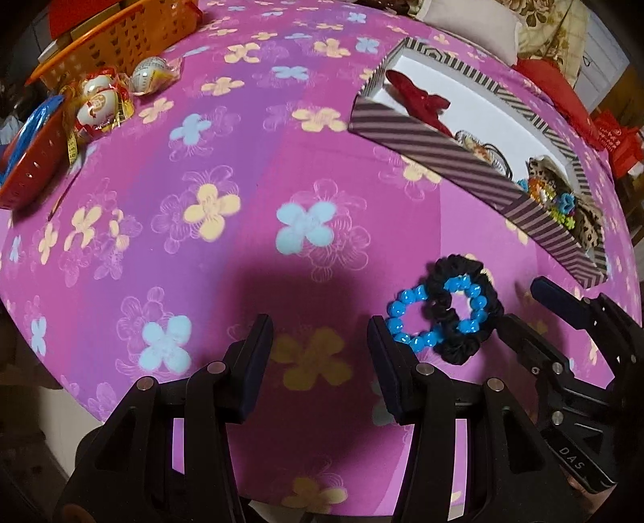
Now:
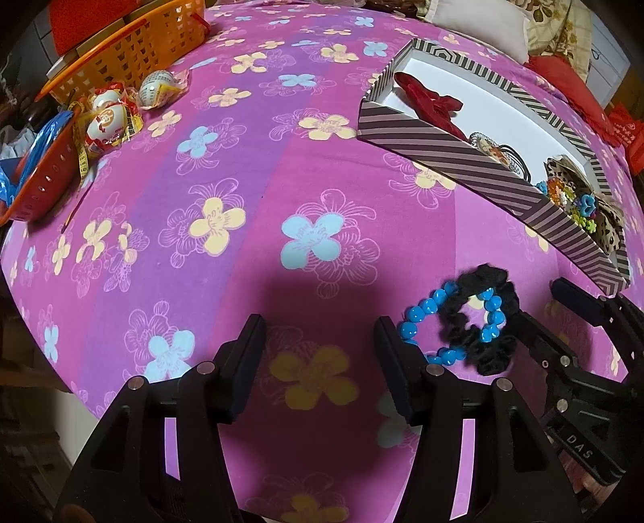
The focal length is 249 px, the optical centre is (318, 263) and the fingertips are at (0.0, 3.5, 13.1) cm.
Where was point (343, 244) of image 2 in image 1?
[335, 231]
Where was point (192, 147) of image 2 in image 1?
[185, 134]
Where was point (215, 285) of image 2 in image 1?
[211, 270]
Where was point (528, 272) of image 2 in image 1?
[507, 264]
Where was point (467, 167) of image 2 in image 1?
[453, 163]
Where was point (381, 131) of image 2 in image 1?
[372, 125]
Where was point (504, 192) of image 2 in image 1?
[488, 187]
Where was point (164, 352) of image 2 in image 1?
[159, 339]
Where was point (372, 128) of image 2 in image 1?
[363, 123]
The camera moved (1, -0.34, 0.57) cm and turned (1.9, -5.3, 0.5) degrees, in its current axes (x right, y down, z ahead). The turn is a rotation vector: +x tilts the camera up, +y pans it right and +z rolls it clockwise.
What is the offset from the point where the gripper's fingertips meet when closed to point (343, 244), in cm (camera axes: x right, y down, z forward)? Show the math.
Same point in image 1: (335, 231)
Lens distortion: small
Corrected for the turn = (335, 231) rotated by (-1.9, 5.3, -0.5) degrees = (358, 239)
Parallax in x = 358 - 343 = 15 px
Pixels from centre = 358 - 318 = 40 px
Depth = (focal length * move right - pixels from centre * move ahead) / parallax = (249 * 1 - 40 * 0.57) / 15 = (249 - 22.8) / 15 = 226.2 / 15 = 15.1 cm
Right of the camera = (x - centre x) * depth / focal length = (343 - 318) * 15.1 / 249 = 1.5 cm
Down from the camera = (y - centre y) * depth / focal length = (244 - 263) * 15.1 / 249 = -1.2 cm
From the fingertips = (right, down, depth) - fingertips = (1.5, -1.2, 15.1) - (0.0, 3.5, 13.1) = (1.5, -4.7, 2.0) cm
Between the fingers? no
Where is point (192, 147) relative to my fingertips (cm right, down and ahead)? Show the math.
Same point in image 1: (185, 134)
Lens distortion: too large to triangulate
Depth ≈ 17.3 cm
Right of the camera ≈ -10.5 cm
Down from the camera ≈ -9.8 cm
From the fingertips = (right, down, depth) - fingertips = (-10.5, -9.8, 17.3) - (0.0, 3.5, 13.1) = (-10.5, -13.3, 4.2) cm
Between the fingers? no
